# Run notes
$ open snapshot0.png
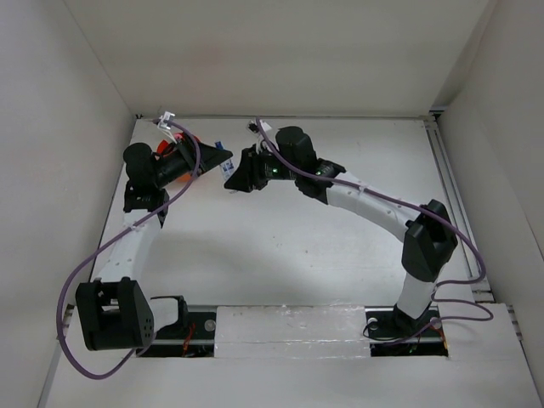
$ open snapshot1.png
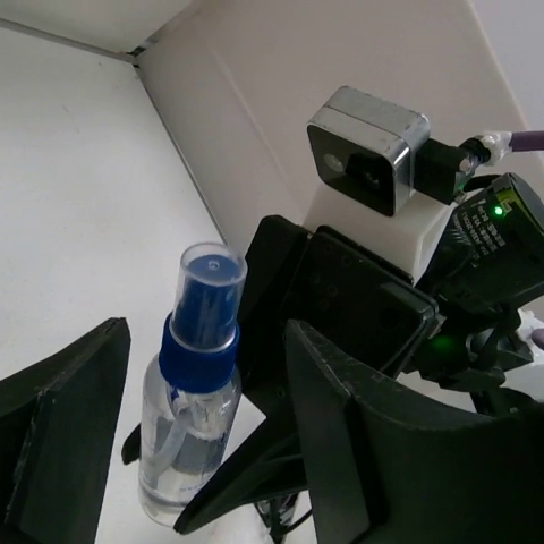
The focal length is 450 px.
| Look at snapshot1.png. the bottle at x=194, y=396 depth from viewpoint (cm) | 13 |
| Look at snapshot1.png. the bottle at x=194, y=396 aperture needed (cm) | 3 |
